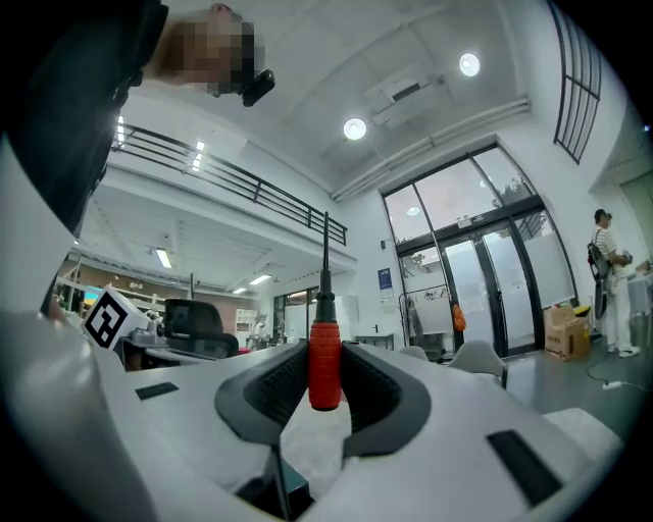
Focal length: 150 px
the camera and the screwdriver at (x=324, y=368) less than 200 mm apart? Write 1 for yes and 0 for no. 1
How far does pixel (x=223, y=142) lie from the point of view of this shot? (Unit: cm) 262.6 cm
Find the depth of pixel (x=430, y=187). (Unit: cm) 324.6 cm
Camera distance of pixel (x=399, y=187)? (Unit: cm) 386.3 cm
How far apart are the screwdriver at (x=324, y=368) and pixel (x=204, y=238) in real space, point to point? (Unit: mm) 3420 mm
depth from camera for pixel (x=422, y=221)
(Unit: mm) 3231 mm
